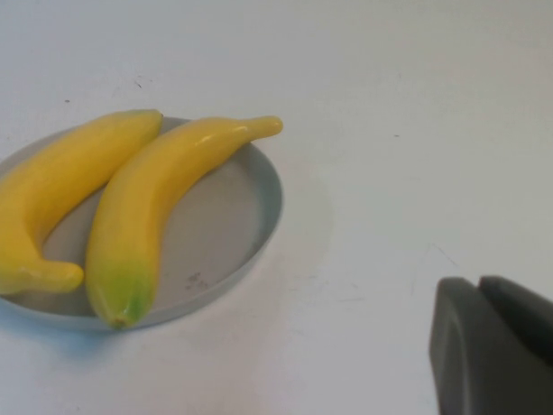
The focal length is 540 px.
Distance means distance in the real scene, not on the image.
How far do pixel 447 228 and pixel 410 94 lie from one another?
181 millimetres

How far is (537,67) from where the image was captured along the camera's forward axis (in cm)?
56.3

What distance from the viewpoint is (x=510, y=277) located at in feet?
1.093

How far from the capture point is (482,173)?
413 mm

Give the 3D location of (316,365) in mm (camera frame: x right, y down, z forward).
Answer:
(20, 81, 276)

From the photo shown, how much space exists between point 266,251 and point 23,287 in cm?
13.7

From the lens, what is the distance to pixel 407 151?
1.406 feet

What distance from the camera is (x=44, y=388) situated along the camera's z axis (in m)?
0.255

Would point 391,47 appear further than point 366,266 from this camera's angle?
Yes

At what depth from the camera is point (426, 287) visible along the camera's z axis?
322 mm

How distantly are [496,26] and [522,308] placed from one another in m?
0.623

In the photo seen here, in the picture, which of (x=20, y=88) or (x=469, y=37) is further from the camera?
(x=469, y=37)

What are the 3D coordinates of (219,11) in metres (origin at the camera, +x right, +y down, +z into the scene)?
(-0.064, -0.220, 0.613)

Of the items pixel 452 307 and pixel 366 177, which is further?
pixel 366 177

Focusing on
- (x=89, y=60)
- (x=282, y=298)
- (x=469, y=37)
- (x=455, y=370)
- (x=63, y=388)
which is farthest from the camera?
(x=469, y=37)

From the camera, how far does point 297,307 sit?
30.3cm

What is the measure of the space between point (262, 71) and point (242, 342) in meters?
0.304

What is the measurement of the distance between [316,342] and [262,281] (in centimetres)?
5.0

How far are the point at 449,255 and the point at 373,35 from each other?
33.2cm

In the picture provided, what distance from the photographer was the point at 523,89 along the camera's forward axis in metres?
0.523

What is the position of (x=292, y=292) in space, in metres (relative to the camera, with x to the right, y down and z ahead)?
(0.009, 0.049, 0.311)

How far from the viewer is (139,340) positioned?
27.9 centimetres

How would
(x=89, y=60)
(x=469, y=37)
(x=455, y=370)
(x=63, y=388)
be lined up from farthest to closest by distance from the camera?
1. (x=469, y=37)
2. (x=89, y=60)
3. (x=63, y=388)
4. (x=455, y=370)
